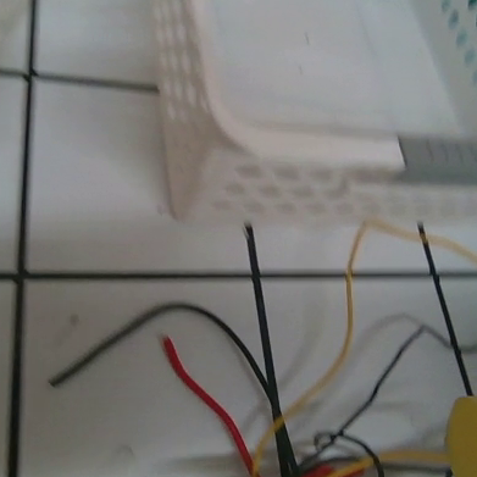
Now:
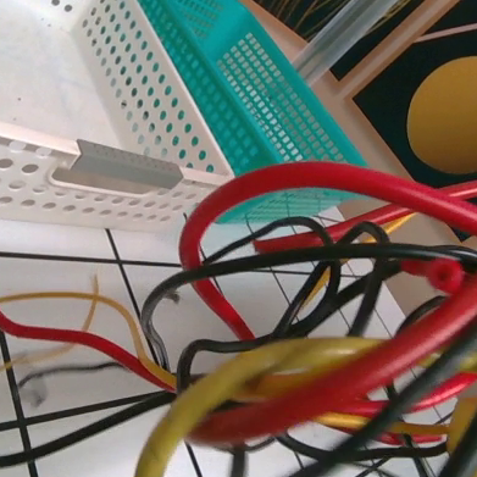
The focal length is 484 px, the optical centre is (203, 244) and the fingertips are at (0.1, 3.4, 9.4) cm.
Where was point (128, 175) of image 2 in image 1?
out of view
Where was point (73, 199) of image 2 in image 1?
[381, 203]
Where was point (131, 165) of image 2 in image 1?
out of view
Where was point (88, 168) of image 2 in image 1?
[415, 181]
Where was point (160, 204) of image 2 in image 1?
out of view
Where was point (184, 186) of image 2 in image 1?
out of view
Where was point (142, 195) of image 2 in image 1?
out of view
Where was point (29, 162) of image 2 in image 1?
[321, 170]
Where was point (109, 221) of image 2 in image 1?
[426, 218]
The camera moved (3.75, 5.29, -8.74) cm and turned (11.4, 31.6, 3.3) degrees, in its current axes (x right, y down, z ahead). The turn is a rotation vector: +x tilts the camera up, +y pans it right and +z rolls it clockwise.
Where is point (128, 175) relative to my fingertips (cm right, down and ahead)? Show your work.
In image 1: out of view, so can't triangulate
Depth ≈ 28.6 cm
Right of the camera = (x − centre x) × depth / focal length = (128 − 203) × 28.6 / 484 = -4.4 cm
Down from the camera = (y − centre y) × depth / focal length = (175 − 244) × 28.6 / 484 = -4.1 cm
From the fingertips = (right, down, depth) − fingertips = (-4.4, -4.1, 28.6) − (0.1, 3.4, 9.4) = (-4.5, -7.5, 19.2) cm
Between the fingers? no
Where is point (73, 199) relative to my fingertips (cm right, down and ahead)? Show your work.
In image 1: (381, 203)
Lens distortion: small
Corrected for the turn = (381, 203) rotated by (-11.4, -31.6, -3.3) degrees = (105, 300)
Shift in y = 300 − 199 = 101 px
Pixels from centre = 300 − 244 = 56 px
Depth = (focal length × move down − pixels from centre × move ahead) / shift = (484 × 5.29 − 56 × (-8.74)) / 101 = (2560.36 − (-489.44)) / 101 = 3049.8 / 101 = 30.2 cm
Right of the camera = (x − centre x) × depth / focal length = (73 − 203) × 30.2 / 484 = -8.1 cm
Down from the camera = (y − centre y) × depth / focal length = (199 − 244) × 30.2 / 484 = -2.8 cm
From the fingertips = (right, down, depth) − fingertips = (-8.1, -2.8, 30.2) − (0.1, 3.4, 9.4) = (-8.2, -6.2, 20.8) cm
Between the fingers? no
